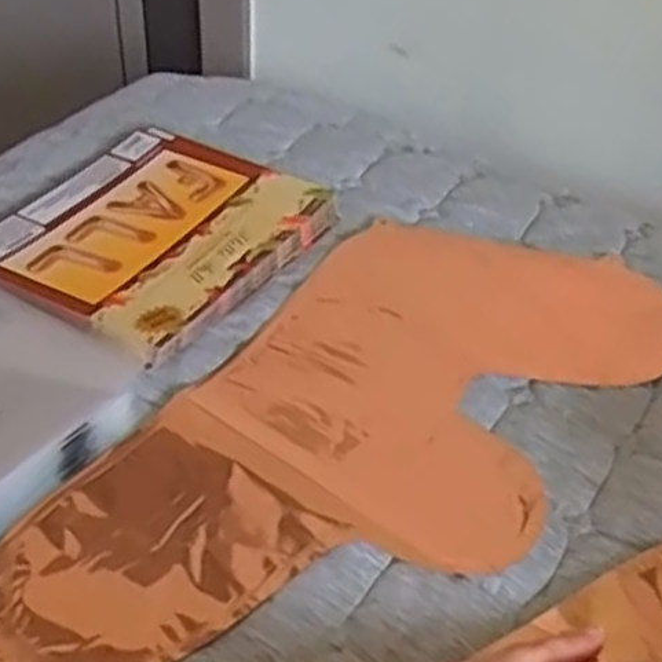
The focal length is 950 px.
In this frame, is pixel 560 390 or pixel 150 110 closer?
pixel 560 390

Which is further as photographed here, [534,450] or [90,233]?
[90,233]

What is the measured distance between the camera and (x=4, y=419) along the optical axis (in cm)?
49.2

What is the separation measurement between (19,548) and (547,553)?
0.248 m

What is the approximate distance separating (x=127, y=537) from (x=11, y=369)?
5.20 inches

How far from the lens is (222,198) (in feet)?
2.148

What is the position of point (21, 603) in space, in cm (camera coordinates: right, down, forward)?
(-13.5, 11.9, 41.9)

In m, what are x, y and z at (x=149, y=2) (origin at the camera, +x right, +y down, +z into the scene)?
(-0.206, -0.373, 1.087)

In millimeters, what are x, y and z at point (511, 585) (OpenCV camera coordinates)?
(84, 119, 441)

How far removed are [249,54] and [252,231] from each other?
1.536 ft

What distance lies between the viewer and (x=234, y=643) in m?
0.410

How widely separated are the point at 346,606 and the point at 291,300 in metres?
0.221

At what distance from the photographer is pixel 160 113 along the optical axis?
2.498ft

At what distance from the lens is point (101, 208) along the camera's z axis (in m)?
0.639

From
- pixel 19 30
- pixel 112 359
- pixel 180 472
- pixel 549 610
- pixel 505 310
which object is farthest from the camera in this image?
pixel 19 30

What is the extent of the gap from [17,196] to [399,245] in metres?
0.264

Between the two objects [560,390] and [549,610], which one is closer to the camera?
[549,610]

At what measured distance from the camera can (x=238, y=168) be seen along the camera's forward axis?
685 mm

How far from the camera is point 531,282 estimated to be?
60.8cm

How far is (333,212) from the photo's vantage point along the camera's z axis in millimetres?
654

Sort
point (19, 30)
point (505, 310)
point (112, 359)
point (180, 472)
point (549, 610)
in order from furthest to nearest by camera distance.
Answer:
point (19, 30)
point (505, 310)
point (112, 359)
point (180, 472)
point (549, 610)

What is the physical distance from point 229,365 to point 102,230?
145 mm

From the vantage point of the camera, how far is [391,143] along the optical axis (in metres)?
0.769
